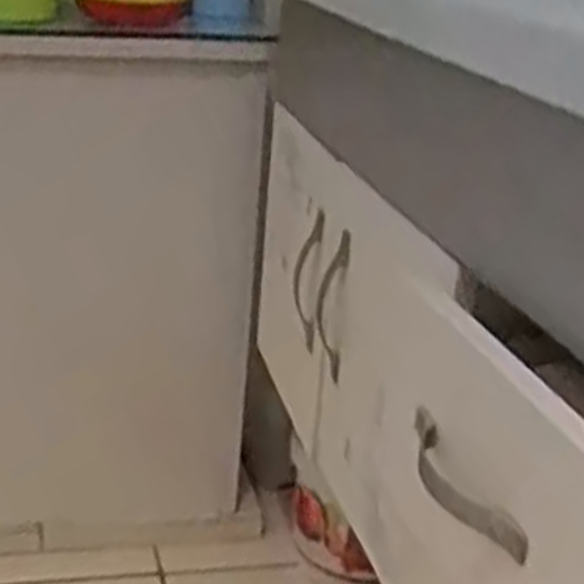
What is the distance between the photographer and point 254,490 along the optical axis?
150.7 cm

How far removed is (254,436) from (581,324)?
70.9 centimetres

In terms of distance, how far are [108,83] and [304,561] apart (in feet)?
2.21

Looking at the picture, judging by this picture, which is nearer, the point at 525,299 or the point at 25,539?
the point at 525,299

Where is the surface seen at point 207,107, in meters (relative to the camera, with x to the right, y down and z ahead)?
(-0.110, -0.239, 1.364)

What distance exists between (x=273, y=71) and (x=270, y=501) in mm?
612

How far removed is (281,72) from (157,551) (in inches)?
26.42

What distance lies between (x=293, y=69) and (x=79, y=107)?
0.34 meters

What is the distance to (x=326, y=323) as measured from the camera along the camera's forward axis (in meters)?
0.99

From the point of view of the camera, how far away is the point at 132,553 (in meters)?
1.44

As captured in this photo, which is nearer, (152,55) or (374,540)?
(374,540)

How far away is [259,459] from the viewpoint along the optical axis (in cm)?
149.0

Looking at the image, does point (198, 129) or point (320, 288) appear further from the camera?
point (198, 129)

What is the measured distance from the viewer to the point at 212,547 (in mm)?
1440

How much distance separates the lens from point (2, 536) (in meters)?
1.43

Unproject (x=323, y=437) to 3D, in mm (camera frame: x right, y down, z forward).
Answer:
(29, 138, 1009)

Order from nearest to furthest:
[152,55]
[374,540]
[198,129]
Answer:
1. [374,540]
2. [152,55]
3. [198,129]

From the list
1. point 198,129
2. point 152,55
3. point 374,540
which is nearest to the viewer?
point 374,540

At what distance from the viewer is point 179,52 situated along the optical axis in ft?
4.17

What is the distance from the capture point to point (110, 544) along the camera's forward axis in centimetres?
146.2

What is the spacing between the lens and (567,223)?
2.810ft

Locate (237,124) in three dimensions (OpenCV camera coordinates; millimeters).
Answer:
(-72, -220, 1385)

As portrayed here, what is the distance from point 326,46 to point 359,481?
48.8 cm
